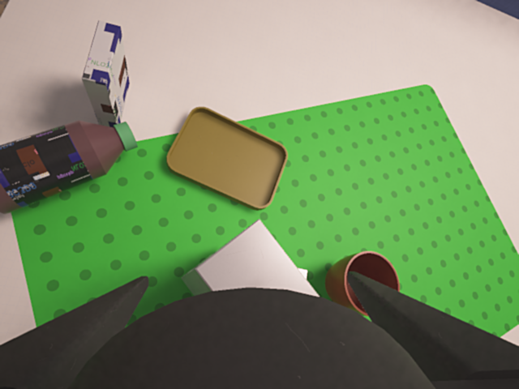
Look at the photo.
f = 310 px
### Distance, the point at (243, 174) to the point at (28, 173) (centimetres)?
Approx. 22 cm.

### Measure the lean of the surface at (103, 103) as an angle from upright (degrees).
Approx. 0 deg.

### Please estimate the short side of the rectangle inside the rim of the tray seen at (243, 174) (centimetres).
Approx. 9 cm.

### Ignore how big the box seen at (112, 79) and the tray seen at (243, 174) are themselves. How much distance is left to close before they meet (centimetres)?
Approx. 6 cm.

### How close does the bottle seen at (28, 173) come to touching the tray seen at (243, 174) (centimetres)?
Approx. 3 cm.

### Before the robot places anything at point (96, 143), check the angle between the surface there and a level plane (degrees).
Approx. 37 deg.

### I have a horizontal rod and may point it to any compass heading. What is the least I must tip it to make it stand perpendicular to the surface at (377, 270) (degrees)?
Approx. 6 deg.

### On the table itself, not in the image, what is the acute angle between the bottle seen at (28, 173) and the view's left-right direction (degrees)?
Approx. 31 deg.

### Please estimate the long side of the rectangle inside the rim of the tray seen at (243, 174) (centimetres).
Approx. 13 cm.

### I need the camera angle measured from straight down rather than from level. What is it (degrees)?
Approx. 24 deg.

